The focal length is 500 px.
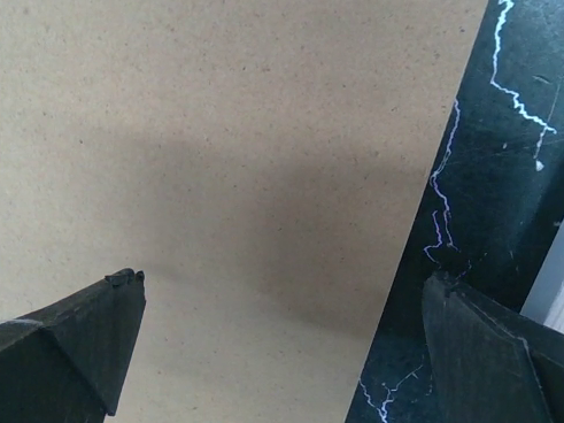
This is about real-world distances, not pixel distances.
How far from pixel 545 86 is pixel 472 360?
0.069 m

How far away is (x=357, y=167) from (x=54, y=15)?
0.336ft

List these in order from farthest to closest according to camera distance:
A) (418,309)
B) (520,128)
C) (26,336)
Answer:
(418,309) → (520,128) → (26,336)

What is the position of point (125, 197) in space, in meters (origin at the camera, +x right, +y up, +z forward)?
(-0.052, 0.005, 0.170)

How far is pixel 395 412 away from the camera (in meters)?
0.169

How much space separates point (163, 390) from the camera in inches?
7.79

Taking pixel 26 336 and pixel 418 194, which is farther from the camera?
pixel 418 194

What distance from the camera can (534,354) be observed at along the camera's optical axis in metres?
0.080

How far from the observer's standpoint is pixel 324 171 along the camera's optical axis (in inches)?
5.69

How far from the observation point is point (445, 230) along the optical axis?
14.1cm

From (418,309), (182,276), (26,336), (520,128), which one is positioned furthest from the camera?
(182,276)

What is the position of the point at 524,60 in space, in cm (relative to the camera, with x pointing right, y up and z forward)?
(5.9, 3.7, 11.9)

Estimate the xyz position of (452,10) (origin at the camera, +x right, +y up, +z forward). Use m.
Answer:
(0.041, 0.048, 0.119)

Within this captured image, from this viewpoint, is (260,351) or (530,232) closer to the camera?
(530,232)

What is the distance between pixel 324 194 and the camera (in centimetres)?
14.7

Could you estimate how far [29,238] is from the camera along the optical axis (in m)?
0.191

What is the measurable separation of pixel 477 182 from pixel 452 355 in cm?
4.7

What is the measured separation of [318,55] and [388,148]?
31mm

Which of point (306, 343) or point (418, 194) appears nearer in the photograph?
point (418, 194)

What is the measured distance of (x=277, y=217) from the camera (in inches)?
6.09

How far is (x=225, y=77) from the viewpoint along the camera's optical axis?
5.66 inches

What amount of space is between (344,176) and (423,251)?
32mm
